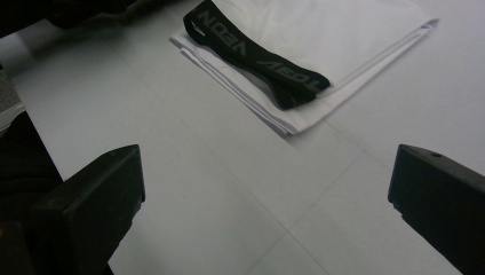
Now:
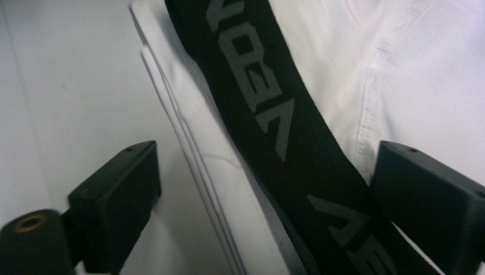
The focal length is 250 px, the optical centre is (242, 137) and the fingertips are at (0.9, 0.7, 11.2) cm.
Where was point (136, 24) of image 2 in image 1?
[175, 42]
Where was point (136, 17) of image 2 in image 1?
[175, 39]
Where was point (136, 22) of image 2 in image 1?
[175, 41]
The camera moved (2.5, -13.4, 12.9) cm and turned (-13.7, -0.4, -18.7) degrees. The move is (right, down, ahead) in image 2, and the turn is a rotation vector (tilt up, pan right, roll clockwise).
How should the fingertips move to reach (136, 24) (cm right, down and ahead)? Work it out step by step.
Match in image 1: (175, 42)
Lens distortion: small
With the camera's turn undone = (175, 42) rotated by (13.7, 0.4, 18.7) degrees = (217, -53)
Parallax in x = 217 - 136 = 81 px
Pixels from centre = 217 - 242 = -25 px
Depth = (focal length × move right - pixels from centre × move ahead) / parallax = (250 × 2.5 - (-25) × 12.9) / 81 = (625 - (-322.5)) / 81 = 947.5 / 81 = 11.7 cm
Right of the camera = (x - centre x) × depth / focal length = (136 - 242) × 11.7 / 250 = -5.0 cm
Down from the camera = (y - centre y) × depth / focal length = (24 - 137) × 11.7 / 250 = -5.3 cm
From the fingertips = (right, down, depth) - fingertips = (-5.0, -5.3, 11.7) - (0.9, 0.7, 11.2) = (-5.9, -6.0, 0.5) cm
Would closing now pinch that exact spot? no
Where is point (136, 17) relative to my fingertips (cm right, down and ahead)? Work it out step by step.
Match in image 1: (175, 39)
Lens distortion: small
With the camera's turn undone = (175, 39) rotated by (13.7, 0.4, 18.7) degrees = (218, -57)
Parallax in x = 218 - 136 = 82 px
Pixels from centre = 218 - 242 = -24 px
Depth = (focal length × move right - pixels from centre × move ahead) / parallax = (250 × 2.5 - (-24) × 12.9) / 82 = (625 - (-309.6)) / 82 = 934.6 / 82 = 11.4 cm
Right of the camera = (x - centre x) × depth / focal length = (136 - 242) × 11.4 / 250 = -4.8 cm
Down from the camera = (y - centre y) × depth / focal length = (17 - 137) × 11.4 / 250 = -5.5 cm
From the fingertips = (right, down, depth) - fingertips = (-4.8, -5.5, 11.4) - (0.9, 0.7, 11.2) = (-5.7, -6.2, 0.2) cm
Would closing now pinch that exact spot? no
